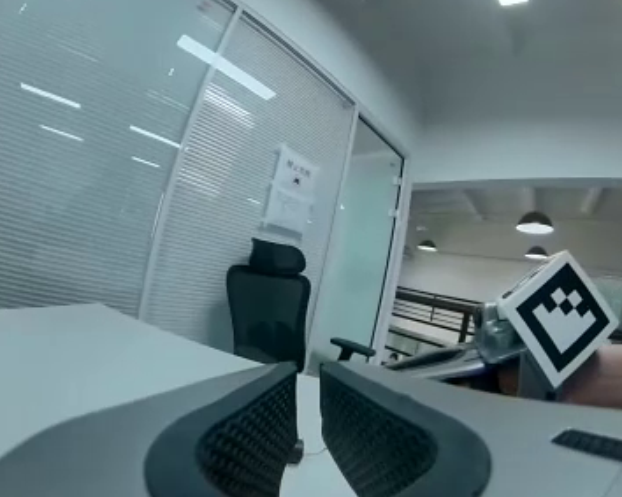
point (450, 134) distance from viewpoint (metres): 2.34
Euclidean point (150, 260)–point (489, 85) (metres): 3.15
point (376, 11) distance to camera (metres): 1.90
distance camera to point (491, 164) (metres): 2.03
